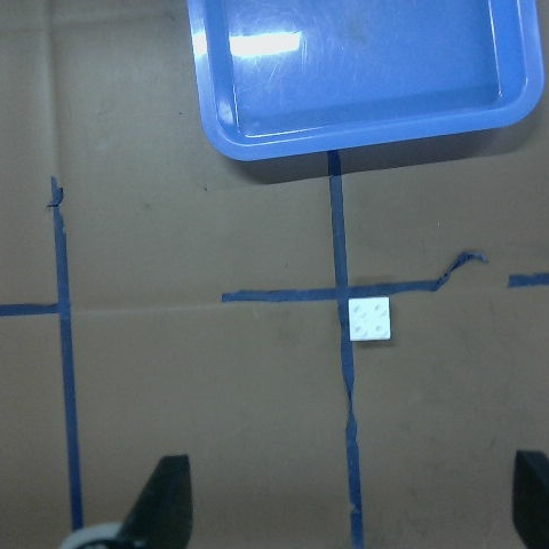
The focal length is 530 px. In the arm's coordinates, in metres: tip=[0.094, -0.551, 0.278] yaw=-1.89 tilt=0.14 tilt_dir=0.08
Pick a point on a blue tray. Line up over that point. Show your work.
Blue tray: at (299, 77)
Spot straight below the gripper: (344, 355)
Gap right in the picture ≈ -0.033 m
Gap up in the picture ≈ 0.233 m
Picture right, in the arm's axes = (cos(yaw), sin(yaw)) = (cos(-1.89), sin(-1.89)) = (-0.314, -0.949)
Picture up, in the arm's axes = (-sin(yaw), cos(yaw)) = (0.949, -0.314)
Move = gap right × picture right + gap up × picture up = -0.033 × (-0.314, -0.949) + 0.233 × (0.949, -0.314) = (0.231, -0.042) m
Target = tip + move = (0.094, -0.551) + (0.231, -0.042) = (0.325, -0.593) m
Length of the move = √(0.231² + (-0.042)²) = 0.235 m
Lined up to begin with (within 0.02 m)? 0.235 ≥ 0.02, so no
